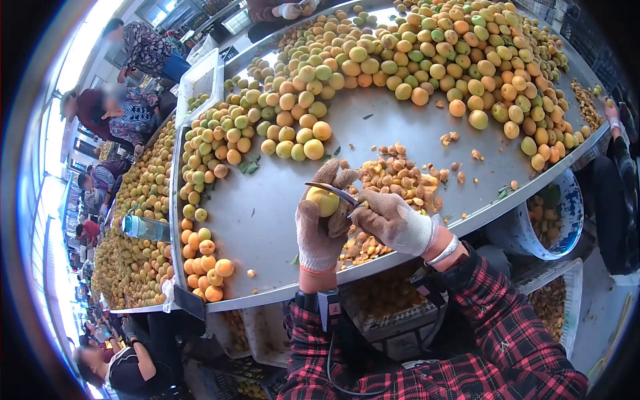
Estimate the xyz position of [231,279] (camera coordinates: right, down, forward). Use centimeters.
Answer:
(-31.4, 22.0, 51.5)

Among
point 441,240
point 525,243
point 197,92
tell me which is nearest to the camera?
point 441,240

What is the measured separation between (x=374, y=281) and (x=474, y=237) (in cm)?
44.5

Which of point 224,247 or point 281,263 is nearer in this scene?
point 281,263

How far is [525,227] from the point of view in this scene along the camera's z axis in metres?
0.38

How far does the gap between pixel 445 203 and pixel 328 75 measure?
44.0 cm

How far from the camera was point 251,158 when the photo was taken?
57.8 centimetres

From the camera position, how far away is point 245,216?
53.7cm

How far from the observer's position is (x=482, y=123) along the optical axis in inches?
15.14

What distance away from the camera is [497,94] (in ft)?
1.21

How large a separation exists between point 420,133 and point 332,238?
0.35 metres

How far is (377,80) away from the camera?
0.49m

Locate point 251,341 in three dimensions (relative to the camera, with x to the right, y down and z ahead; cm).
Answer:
(-41.3, 65.3, 75.7)

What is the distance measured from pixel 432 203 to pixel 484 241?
1.651ft

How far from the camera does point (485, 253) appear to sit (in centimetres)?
30.7

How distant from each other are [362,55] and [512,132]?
1.444ft

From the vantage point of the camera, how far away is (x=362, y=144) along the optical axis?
48.5cm

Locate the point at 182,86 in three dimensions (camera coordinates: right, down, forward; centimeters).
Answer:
(-82.7, -62.6, 71.2)

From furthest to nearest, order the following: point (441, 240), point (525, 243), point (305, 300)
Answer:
point (525, 243), point (305, 300), point (441, 240)

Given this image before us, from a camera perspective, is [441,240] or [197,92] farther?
[197,92]

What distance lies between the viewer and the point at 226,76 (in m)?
0.78

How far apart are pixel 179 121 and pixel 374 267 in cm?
102.2

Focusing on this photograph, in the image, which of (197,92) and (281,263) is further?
(197,92)
